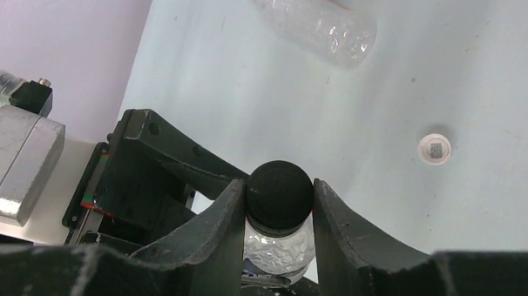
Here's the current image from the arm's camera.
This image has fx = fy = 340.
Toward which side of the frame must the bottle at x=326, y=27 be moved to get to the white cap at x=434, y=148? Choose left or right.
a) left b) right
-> b
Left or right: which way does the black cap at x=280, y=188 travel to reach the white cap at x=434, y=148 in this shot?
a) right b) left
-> a
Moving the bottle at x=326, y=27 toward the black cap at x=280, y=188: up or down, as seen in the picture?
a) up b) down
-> b
